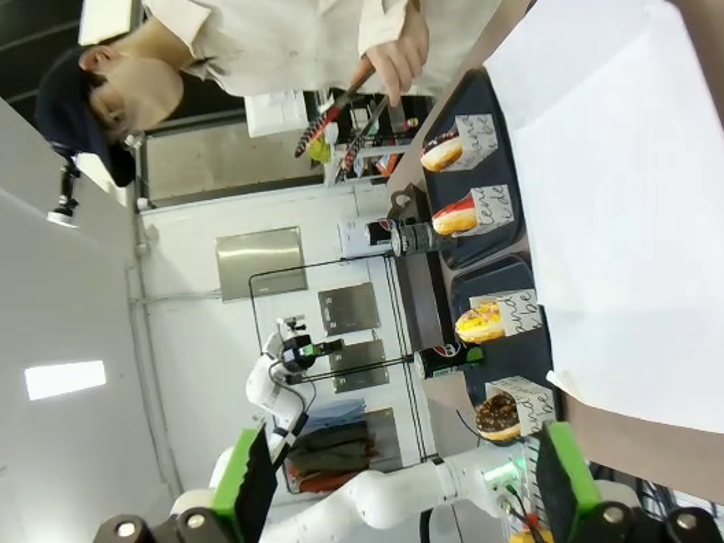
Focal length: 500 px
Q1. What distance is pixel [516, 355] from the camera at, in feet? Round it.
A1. 2 feet.

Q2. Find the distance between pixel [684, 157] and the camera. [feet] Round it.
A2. 1 foot.

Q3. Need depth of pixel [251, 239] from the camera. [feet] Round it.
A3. 16 feet.

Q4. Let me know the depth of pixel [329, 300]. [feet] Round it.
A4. 16 feet.

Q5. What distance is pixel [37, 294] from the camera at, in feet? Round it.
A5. 9 feet.

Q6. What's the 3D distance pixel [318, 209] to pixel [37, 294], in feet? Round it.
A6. 9 feet.

